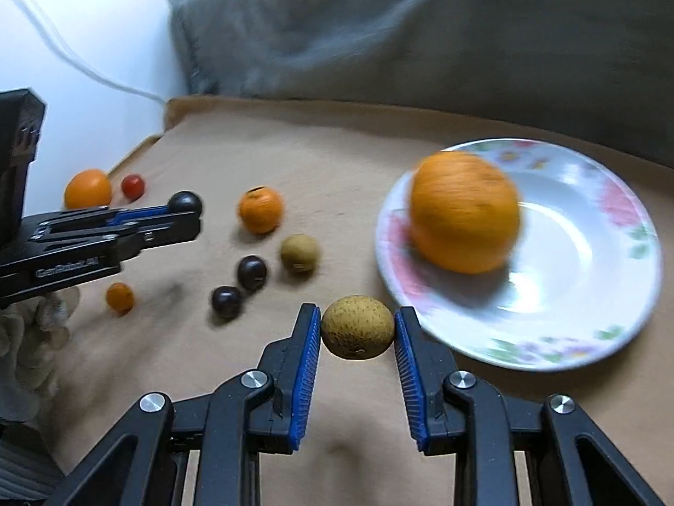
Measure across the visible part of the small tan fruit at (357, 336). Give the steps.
True size ≈ 2.3 cm
Edge pixels: (357, 295), (357, 359)
Apparent size = 359 - 295 = 64 px
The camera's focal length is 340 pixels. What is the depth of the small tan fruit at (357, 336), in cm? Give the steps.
Depth = focal length × true size / apparent size = 340 × 2.3 / 64 = 12.2 cm
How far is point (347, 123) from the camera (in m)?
0.346
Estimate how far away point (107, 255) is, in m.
0.135
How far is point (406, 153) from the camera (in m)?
0.295
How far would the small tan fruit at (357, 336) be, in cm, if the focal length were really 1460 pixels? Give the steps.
Depth = focal length × true size / apparent size = 1460 × 2.3 / 64 = 52.5 cm
